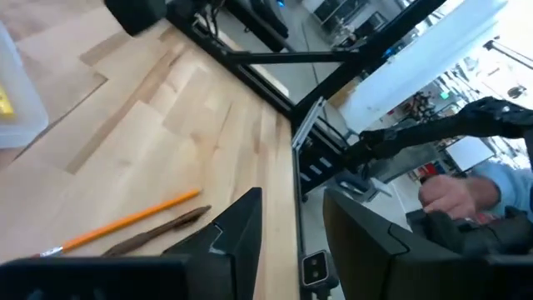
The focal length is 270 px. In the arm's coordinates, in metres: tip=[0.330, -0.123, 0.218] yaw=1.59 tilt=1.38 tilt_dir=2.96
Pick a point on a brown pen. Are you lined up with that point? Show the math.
Brown pen: pixel (186, 219)
Going straight down, the gripper lands: below the picture
Offset right in the picture ≈ 0.044 m
Offset up in the picture ≈ 0.135 m
Picture right, in the arm's axes = (cos(yaw), sin(yaw)) = (cos(1.59), sin(1.59)) = (-0.019, 1.000)
Picture up, in the arm's axes = (-sin(yaw), cos(yaw)) = (-1.000, -0.019)
Move = offset right × picture right + offset up × picture up = 0.044 × (-0.019, 1.000) + 0.135 × (-1.000, -0.019) = (-0.136, 0.041) m
Target = tip + move = (0.330, -0.123) + (-0.136, 0.041) = (0.194, -0.082) m
Distance to move = √((-0.136)² + 0.041²) = 0.142 m
Lined up (within 0.02 m)? 0.142 ≥ 0.02, so no
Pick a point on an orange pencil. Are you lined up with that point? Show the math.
Orange pencil: pixel (119, 224)
Going straight down, the gripper lands: below the picture
Offset right in the picture ≈ -0.018 m
Offset up in the picture ≈ 0.096 m
Picture right, in the arm's axes = (cos(yaw), sin(yaw)) = (cos(1.59), sin(1.59)) = (-0.019, 1.000)
Picture up, in the arm's axes = (-sin(yaw), cos(yaw)) = (-1.000, -0.019)
Move = offset right × picture right + offset up × picture up = -0.018 × (-0.019, 1.000) + 0.096 × (-1.000, -0.019) = (-0.096, -0.020) m
Target = tip + move = (0.330, -0.123) + (-0.096, -0.020) = (0.234, -0.143) m
Distance to move = √((-0.096)² + (-0.020)²) = 0.098 m
Lined up (within 0.02 m)? 0.098 ≥ 0.02, so no
